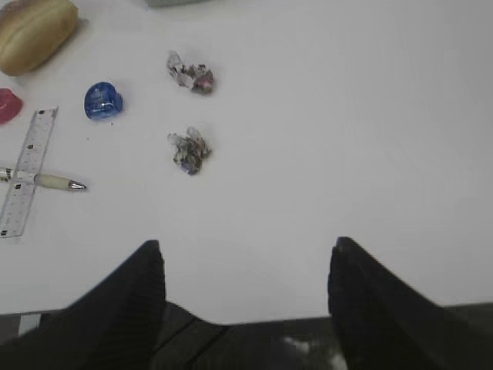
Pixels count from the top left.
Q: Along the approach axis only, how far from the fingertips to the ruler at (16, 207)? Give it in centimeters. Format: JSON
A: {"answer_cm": 23.8}
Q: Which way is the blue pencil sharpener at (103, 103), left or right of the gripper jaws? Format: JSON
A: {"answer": "left"}
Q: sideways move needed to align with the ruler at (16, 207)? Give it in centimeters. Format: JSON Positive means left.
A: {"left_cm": 22.4}
